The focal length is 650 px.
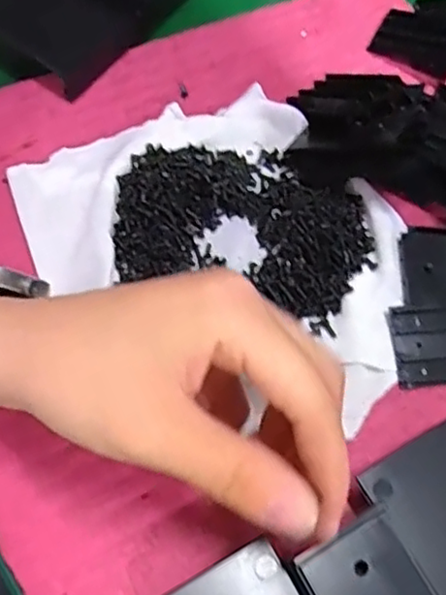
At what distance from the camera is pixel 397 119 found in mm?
301

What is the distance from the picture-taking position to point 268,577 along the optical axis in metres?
0.232

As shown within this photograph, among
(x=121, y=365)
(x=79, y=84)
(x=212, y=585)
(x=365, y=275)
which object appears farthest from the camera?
(x=79, y=84)

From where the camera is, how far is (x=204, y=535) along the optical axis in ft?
0.836

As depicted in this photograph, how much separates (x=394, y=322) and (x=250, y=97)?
0.134 metres

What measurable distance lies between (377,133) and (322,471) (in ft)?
0.544

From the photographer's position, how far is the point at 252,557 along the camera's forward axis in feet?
0.769

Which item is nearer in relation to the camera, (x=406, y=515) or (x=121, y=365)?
(x=121, y=365)

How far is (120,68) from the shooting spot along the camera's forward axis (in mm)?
344

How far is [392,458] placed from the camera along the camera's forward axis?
25.5 cm

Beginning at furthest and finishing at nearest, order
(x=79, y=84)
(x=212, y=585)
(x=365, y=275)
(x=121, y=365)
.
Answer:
(x=79, y=84), (x=365, y=275), (x=212, y=585), (x=121, y=365)

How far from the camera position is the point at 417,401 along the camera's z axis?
0.285 metres

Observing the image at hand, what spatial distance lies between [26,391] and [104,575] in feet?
0.280

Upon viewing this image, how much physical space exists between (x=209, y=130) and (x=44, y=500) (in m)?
0.186

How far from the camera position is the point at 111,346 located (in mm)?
202

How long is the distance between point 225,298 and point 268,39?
22.0 centimetres

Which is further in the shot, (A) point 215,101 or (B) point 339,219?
(A) point 215,101

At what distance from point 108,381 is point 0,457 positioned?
0.090m

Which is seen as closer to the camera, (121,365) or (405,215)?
(121,365)

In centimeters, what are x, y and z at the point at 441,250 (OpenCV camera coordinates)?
(10.2, -2.2, 30.5)

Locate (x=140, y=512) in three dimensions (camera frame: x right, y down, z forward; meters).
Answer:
(-0.032, 0.082, 0.257)

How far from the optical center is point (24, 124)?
1.066 feet

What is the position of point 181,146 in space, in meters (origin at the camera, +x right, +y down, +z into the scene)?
(-0.021, -0.075, 0.322)
